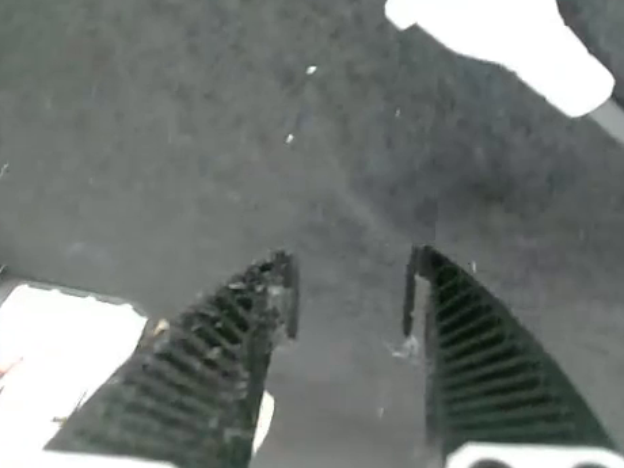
**Of the spot at pixel 99,314 and the spot at pixel 594,338, which has the smaller depth?**
spot at pixel 594,338

**Report the depth value at the spot at pixel 102,232. I need it in centimeters. Roughly is fine. Just the number.**
19

**From the camera, how far is the spot at pixel 361,331 (centimeters)? Roughly is fine. Just the number.**
19

**What distance is the spot at pixel 541,156 from the camera at (centimeters)? Roughly is fine. Just the number.**
12

**Range to the spot at pixel 402,181 (centimeters)? Roughly is fine. Just the number.**
14

**Depth to the spot at pixel 281,197, please. I need it in centimeters. Roughly is fine. Just the number.**
15

**So how far is the spot at pixel 102,232 from the spot at pixel 361,331 (centimeters)? Roughly is fine. Just the number.**
8

**Measure the spot at pixel 541,156 to the spot at pixel 402,181, straight line. I need it in centimeters. Roughly is fine. Just the number.**
3

